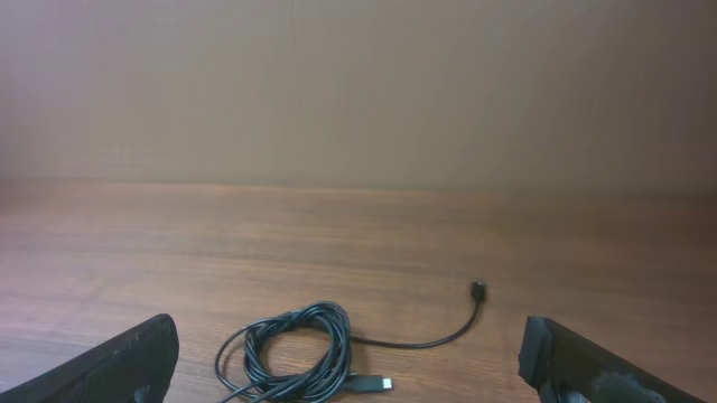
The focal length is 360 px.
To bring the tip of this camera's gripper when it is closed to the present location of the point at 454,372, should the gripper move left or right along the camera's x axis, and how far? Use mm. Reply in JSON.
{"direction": "right", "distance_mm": 81}

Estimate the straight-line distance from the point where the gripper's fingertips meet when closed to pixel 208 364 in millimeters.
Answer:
276

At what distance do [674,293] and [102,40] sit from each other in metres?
0.877

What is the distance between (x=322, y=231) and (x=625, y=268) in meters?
0.368

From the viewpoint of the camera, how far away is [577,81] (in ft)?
1.709

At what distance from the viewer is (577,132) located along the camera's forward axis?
0.552 m

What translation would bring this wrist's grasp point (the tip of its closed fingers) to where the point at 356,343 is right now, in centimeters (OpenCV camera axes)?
(0.2, 9.4, 23.4)

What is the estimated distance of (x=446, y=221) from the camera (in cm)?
52.1

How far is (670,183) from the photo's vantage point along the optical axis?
55.8 cm

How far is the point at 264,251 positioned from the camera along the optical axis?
47.5 centimetres

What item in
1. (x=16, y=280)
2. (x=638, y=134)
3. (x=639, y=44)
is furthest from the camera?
(x=638, y=134)

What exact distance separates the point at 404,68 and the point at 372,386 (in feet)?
1.460

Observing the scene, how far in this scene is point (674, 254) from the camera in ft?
1.383

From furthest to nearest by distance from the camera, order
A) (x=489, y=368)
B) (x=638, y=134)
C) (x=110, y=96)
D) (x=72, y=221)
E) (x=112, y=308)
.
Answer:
1. (x=110, y=96)
2. (x=72, y=221)
3. (x=638, y=134)
4. (x=112, y=308)
5. (x=489, y=368)

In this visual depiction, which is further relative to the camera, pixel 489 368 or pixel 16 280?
pixel 16 280

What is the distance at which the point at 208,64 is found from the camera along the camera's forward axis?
23.72 inches

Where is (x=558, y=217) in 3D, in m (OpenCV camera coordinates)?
(0.288, 0.024, 0.511)

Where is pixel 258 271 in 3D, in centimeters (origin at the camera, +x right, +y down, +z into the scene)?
(-11.5, 8.4, 43.4)

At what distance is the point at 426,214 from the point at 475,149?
14.5 centimetres

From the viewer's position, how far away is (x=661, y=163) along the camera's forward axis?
1.801ft

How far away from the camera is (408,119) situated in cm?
58.7

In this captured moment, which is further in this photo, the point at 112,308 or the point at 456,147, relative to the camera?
the point at 456,147

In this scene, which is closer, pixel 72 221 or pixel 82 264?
pixel 82 264

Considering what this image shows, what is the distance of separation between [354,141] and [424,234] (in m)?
0.215

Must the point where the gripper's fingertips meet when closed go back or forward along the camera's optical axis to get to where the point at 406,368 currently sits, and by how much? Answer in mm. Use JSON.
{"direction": "forward", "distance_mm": 206}

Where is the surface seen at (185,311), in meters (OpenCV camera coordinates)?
(-0.177, 0.116, 0.377)

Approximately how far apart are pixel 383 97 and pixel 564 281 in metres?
0.362
